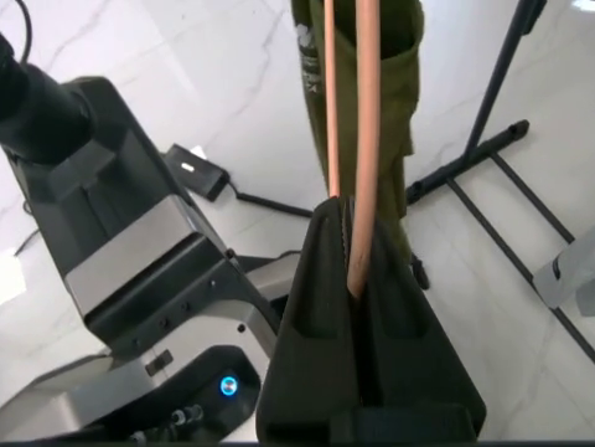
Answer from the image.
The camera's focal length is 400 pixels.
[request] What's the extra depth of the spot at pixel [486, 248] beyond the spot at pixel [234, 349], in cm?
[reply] 64.8cm.
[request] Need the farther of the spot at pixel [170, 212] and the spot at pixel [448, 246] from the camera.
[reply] The spot at pixel [448, 246].
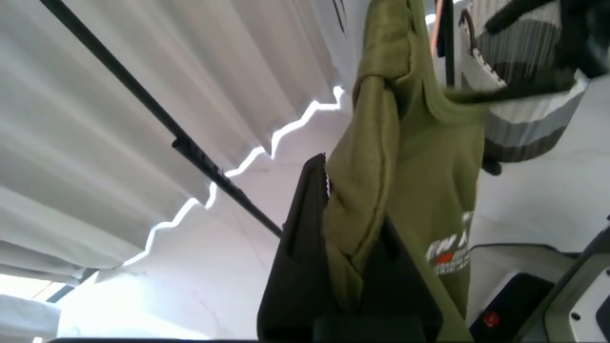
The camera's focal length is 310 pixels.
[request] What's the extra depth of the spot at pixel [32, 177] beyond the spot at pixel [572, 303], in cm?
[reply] 80.8cm.
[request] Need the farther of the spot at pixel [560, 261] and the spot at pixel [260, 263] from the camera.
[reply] The spot at pixel [260, 263].
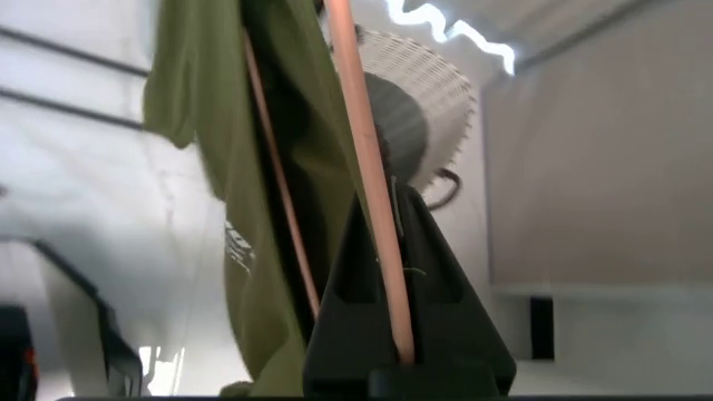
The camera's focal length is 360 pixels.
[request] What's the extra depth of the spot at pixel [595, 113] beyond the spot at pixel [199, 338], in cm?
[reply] 21.2cm.
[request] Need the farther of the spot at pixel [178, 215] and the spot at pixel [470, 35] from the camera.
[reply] The spot at pixel [470, 35].
